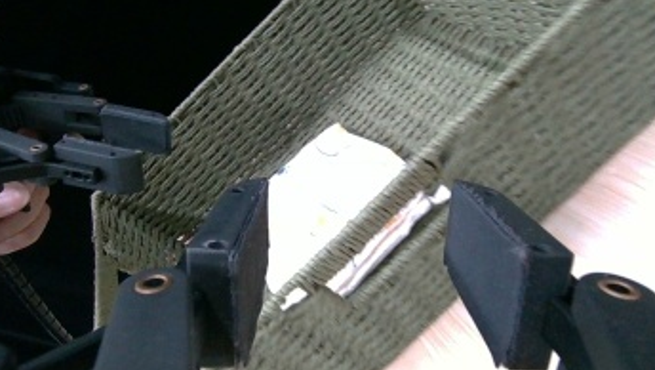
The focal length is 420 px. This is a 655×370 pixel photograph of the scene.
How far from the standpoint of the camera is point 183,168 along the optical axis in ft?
1.368

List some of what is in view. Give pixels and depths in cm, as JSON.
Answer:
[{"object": "cloth", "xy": [334, 180], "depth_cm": 36.0}, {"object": "basket", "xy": [562, 75], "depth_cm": 21.0}]

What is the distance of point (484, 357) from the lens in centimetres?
25.0

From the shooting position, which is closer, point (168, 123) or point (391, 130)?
point (168, 123)

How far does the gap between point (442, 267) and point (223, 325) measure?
0.198m

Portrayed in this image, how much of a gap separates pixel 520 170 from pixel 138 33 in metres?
0.862

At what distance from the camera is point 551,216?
27.1 centimetres

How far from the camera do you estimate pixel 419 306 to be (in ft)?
0.846

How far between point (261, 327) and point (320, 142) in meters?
0.223

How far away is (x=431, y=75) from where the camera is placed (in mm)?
392

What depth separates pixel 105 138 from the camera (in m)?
0.241

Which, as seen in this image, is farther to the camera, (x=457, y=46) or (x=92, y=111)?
(x=457, y=46)

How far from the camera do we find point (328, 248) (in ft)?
0.660

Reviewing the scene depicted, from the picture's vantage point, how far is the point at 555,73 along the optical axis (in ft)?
0.680

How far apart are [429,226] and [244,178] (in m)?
0.274

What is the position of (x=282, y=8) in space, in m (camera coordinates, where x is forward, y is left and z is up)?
(0.384, 0.042, 0.165)

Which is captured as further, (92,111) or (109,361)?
(92,111)

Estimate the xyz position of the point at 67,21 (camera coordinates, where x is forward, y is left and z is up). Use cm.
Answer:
(79.4, 51.3, 32.2)
